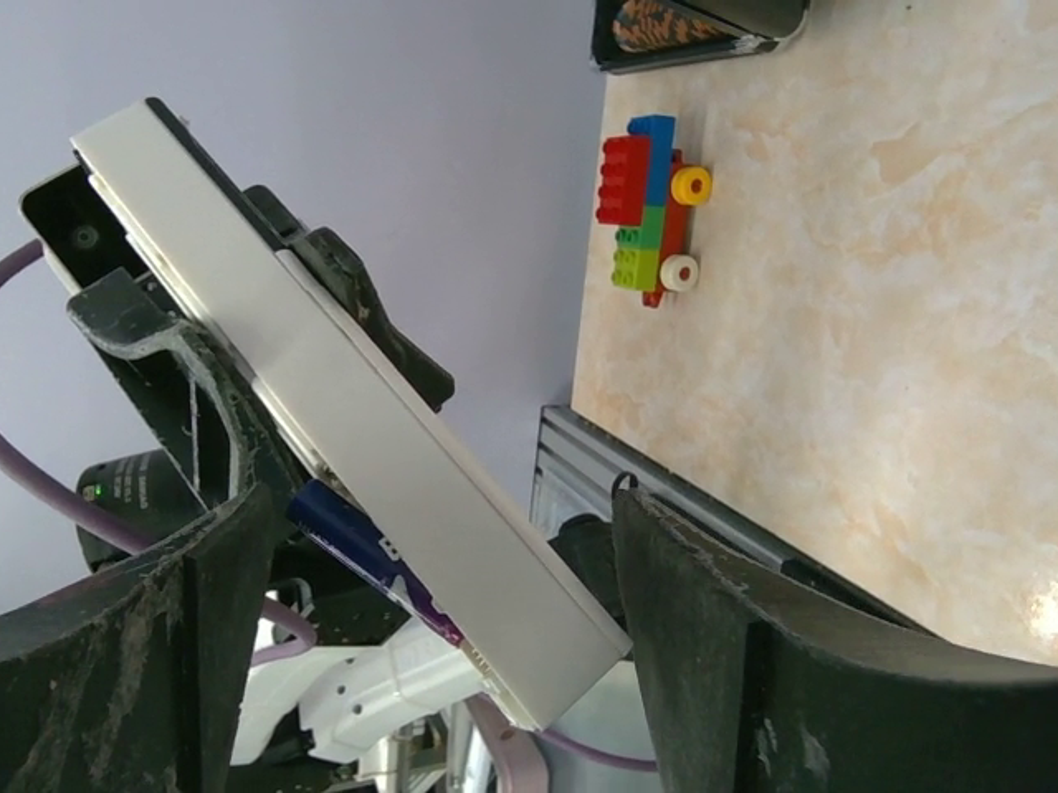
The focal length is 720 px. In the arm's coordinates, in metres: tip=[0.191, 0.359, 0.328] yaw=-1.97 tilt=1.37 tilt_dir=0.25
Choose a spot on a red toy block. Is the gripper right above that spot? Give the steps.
Red toy block: at (624, 169)
Going straight down, the gripper lands at: (442, 499)
Offset right in the image ≈ -0.307 m (measured parallel to the ground, though from here the point appears right of the landing spot)
Offset up in the image ≈ 0.202 m
Image right, in the arm's axes = (cos(yaw), sin(yaw)) = (cos(-1.97), sin(-1.97)) = (-0.389, -0.921)
Image up, in the arm's axes = (-sin(yaw), cos(yaw)) = (0.921, -0.389)
Move = offset right × image right + offset up × image up = -0.307 × (-0.389, -0.921) + 0.202 × (0.921, -0.389) = (0.305, 0.204) m
Target = tip + move = (0.191, 0.359) + (0.305, 0.204) = (0.496, 0.563) m
Distance to move = √(0.305² + 0.204²) = 0.367 m
Lined up (within 0.02 m)? 0.367 ≥ 0.02, so no
